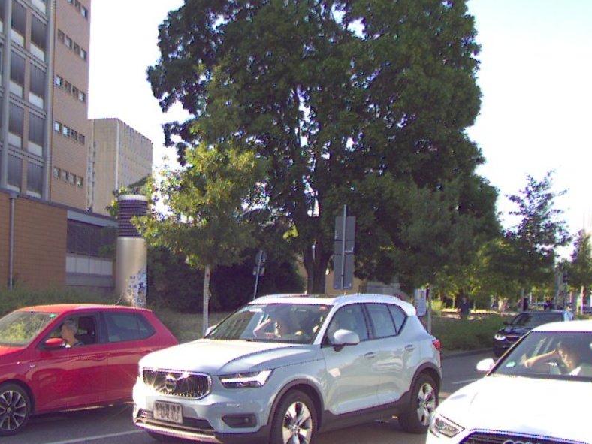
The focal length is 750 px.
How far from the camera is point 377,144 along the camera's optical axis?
34523 mm

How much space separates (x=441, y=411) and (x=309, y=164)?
2877 cm

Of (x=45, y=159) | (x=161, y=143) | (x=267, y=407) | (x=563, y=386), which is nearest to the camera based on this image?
(x=563, y=386)

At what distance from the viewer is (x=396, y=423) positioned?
9.64 m

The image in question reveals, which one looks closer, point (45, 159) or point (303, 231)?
point (303, 231)

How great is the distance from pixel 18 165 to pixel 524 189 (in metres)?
34.3

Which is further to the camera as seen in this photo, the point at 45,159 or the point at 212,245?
the point at 45,159

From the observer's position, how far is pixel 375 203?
38.5 metres

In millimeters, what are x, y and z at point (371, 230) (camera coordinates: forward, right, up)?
(34884, 3218, -399)

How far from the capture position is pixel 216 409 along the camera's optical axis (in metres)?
6.73

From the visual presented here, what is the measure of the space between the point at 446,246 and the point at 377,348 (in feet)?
52.7

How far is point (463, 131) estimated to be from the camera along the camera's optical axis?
35.3 meters

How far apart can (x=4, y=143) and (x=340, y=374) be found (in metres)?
47.5

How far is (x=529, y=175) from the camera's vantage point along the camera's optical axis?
36.9 m

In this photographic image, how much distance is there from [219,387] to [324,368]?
3.95ft

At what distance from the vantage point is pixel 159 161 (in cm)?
1546

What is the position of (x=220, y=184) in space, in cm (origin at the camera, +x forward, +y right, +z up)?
(1462, -147, 70)

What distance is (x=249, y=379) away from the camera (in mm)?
6956

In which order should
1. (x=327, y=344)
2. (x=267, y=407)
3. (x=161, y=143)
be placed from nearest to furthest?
(x=267, y=407)
(x=327, y=344)
(x=161, y=143)

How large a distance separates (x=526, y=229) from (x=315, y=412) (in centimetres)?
2938

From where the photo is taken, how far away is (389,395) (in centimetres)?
854

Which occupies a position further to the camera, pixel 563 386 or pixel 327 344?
pixel 327 344

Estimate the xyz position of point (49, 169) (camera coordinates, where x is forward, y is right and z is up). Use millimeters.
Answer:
(57509, -19381, 4225)
